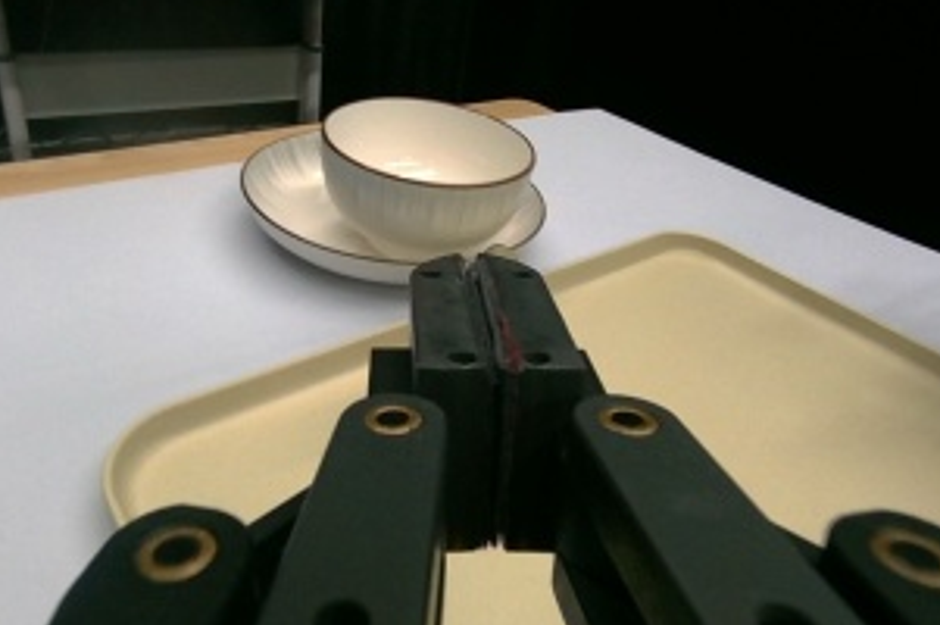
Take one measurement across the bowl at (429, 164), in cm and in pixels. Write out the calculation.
Actual span ≈ 10.1 cm
Edge pixels: (326, 178), (529, 178)
Apparent span = 529 − 326 = 203 px
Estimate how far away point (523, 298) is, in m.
0.10
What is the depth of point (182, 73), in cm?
171.4
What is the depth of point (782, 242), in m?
0.47
